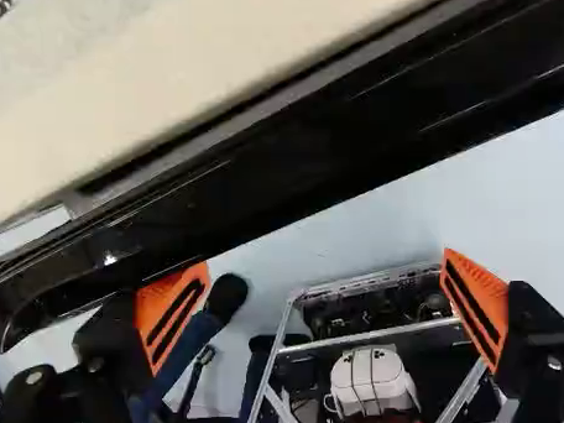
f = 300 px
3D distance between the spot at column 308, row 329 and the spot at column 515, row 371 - 1.00 metres
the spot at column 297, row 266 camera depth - 1.09 metres
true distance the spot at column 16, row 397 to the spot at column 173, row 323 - 0.06 metres
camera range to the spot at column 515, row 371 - 0.11 metres
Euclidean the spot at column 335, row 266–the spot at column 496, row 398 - 0.58 metres
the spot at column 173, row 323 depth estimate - 0.16 metres
